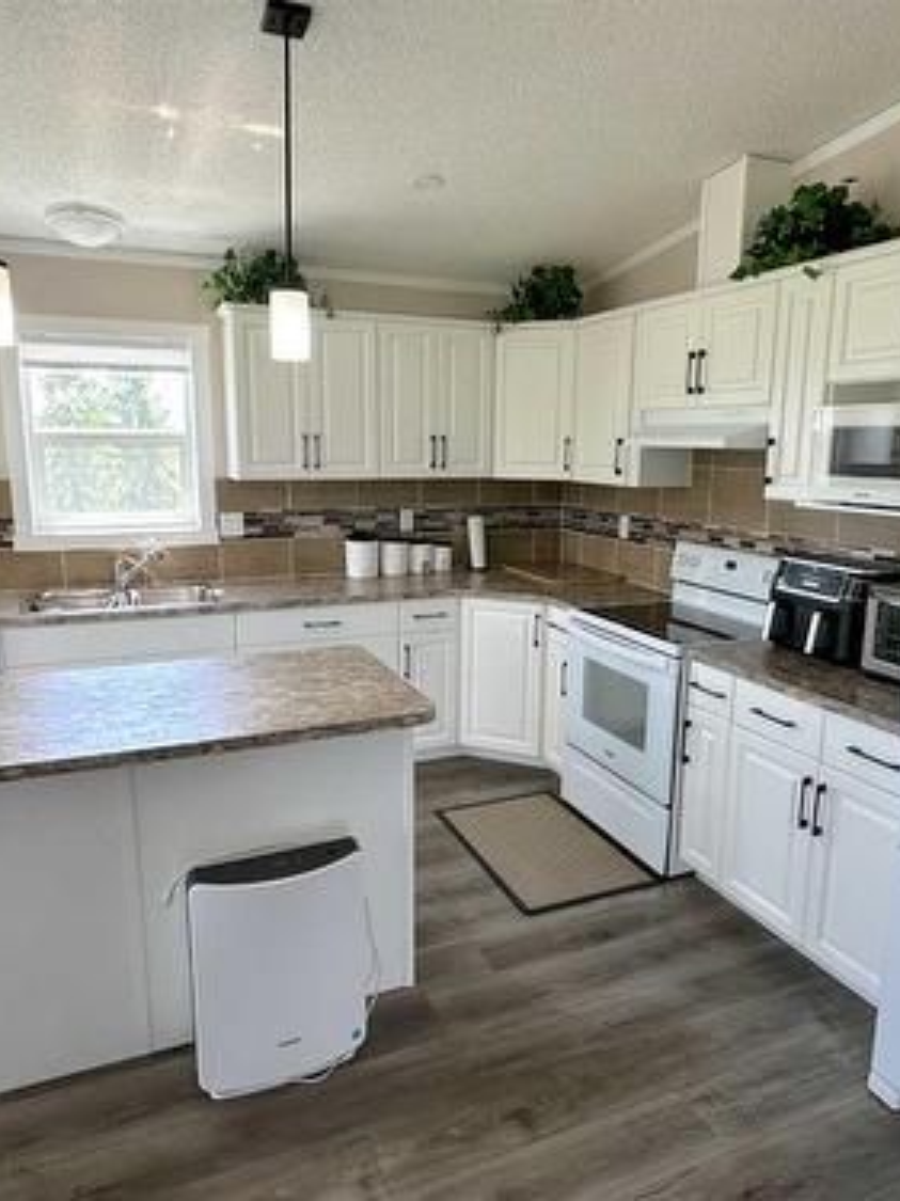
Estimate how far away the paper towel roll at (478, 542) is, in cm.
448.8
